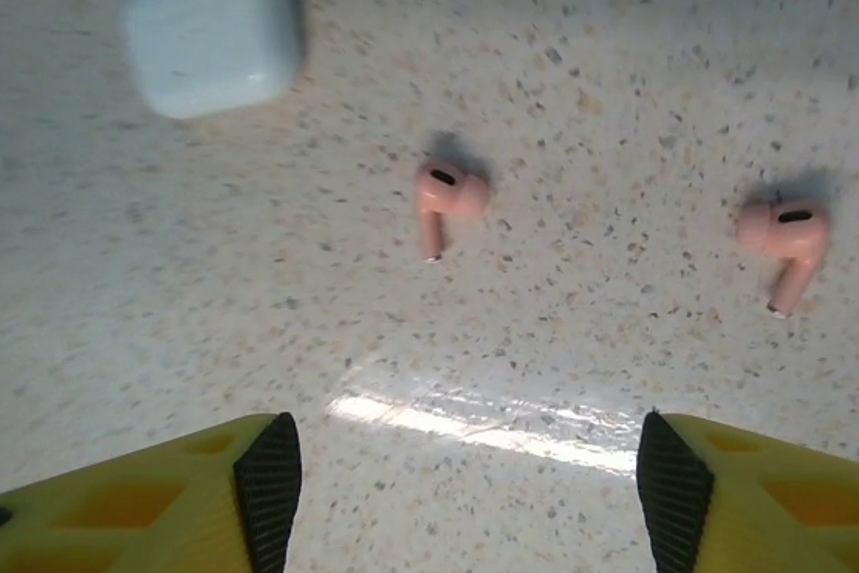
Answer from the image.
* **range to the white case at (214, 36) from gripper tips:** 14.7 centimetres.
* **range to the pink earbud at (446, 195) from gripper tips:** 9.5 centimetres.
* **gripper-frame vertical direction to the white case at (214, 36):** Up.
